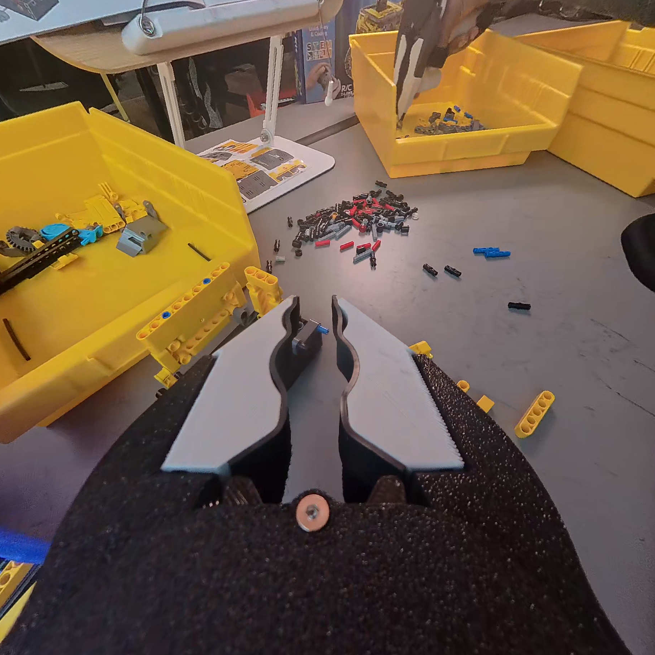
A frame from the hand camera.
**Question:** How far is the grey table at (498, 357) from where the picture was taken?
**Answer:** Approx. 22.7 cm.

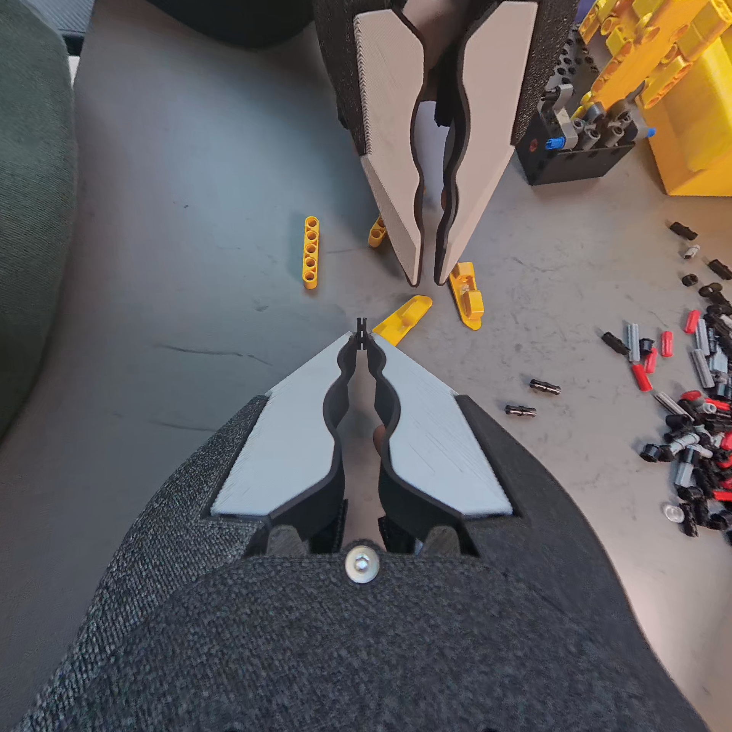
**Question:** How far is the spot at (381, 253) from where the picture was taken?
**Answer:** Approx. 17.8 cm.

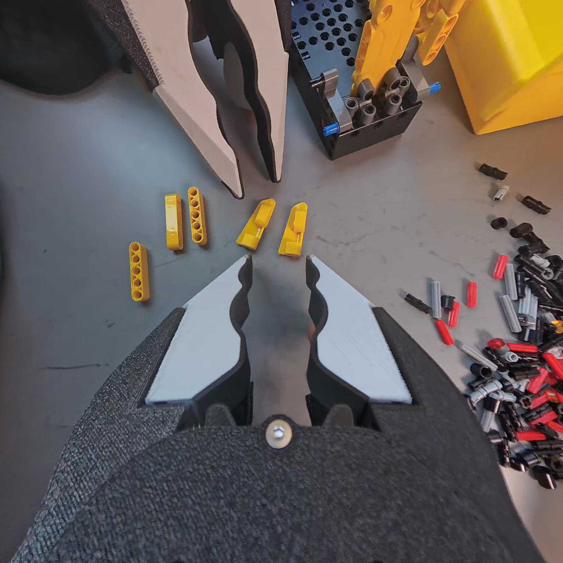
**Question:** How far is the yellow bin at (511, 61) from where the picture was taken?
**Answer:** Approx. 11.8 cm.

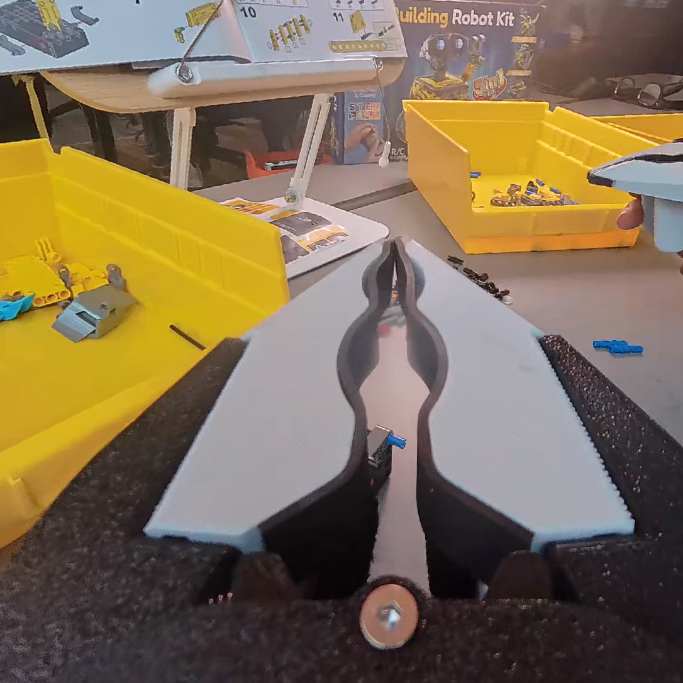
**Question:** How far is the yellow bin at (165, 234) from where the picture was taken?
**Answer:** Approx. 34.9 cm.

